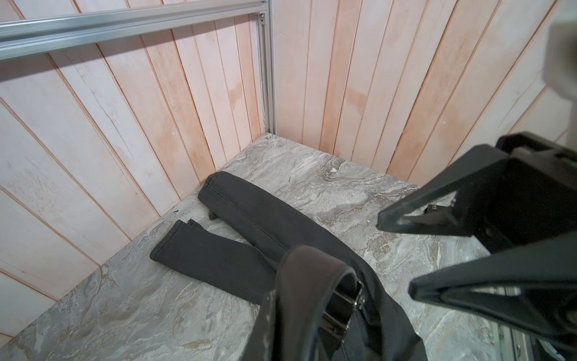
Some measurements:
1. how far away is the surface at (98, 115) from the camera in this shot
Roughly is fine.
35 centimetres
2. Report the point-to-point distance between the surface at (70, 283) and the surface at (299, 69). Roughly is fine.
72 centimetres
3. Work out whether the surface at (274, 296) or the surface at (354, 17) is the more distant one.
The surface at (354, 17)
